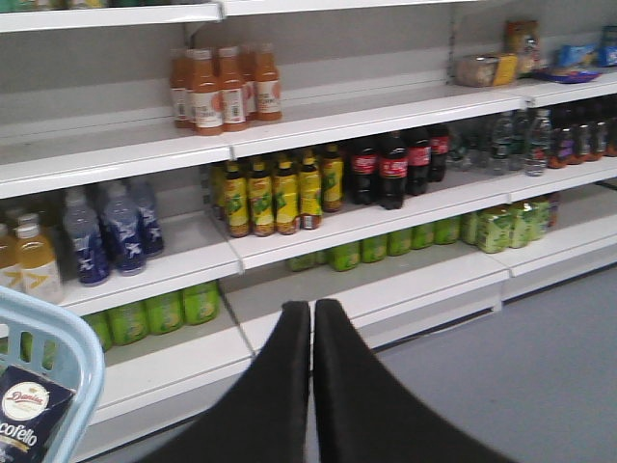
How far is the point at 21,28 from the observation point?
2.723 ft

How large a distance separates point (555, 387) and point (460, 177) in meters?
0.714

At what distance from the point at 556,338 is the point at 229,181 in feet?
3.734

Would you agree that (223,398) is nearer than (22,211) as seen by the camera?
Yes

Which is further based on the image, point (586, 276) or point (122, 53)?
point (586, 276)

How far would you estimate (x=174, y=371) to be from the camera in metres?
1.227

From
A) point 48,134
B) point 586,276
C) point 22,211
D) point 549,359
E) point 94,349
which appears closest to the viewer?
point 94,349

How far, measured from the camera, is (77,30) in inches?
45.78

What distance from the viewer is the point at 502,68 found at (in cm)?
157.1

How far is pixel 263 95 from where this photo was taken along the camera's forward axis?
4.143ft

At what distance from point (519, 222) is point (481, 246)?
149 mm

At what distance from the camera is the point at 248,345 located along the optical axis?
1301 mm

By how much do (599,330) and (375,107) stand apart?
3.357 feet

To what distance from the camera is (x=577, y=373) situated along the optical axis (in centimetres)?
138.4

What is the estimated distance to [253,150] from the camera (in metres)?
1.121

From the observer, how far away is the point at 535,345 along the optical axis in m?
1.500

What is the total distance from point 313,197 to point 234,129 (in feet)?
0.924

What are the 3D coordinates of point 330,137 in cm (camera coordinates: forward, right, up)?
(118.8, 5.8, 19.7)

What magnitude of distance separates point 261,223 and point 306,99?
1.442 ft

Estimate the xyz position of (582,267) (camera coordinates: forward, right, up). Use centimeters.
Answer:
(179.8, 103.1, -19.2)

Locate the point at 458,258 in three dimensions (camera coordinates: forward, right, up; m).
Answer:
(1.658, 0.525, -0.148)

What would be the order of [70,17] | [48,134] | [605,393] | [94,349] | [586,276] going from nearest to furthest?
[94,349], [70,17], [48,134], [605,393], [586,276]

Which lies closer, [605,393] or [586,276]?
[605,393]
